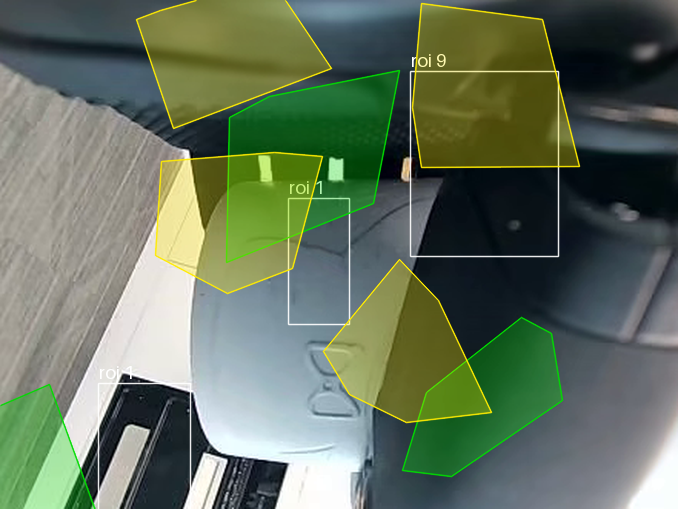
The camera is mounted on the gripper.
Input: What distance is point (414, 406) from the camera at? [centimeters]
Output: 6 cm
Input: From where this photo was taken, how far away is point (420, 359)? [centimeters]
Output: 6 cm
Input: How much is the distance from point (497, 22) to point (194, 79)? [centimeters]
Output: 3 cm
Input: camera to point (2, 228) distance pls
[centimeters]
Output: 107 cm
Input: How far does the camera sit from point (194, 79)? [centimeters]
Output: 5 cm
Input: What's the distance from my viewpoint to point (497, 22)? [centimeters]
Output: 5 cm
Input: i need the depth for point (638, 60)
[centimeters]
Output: 5 cm
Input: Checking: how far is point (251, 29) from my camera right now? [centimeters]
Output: 5 cm
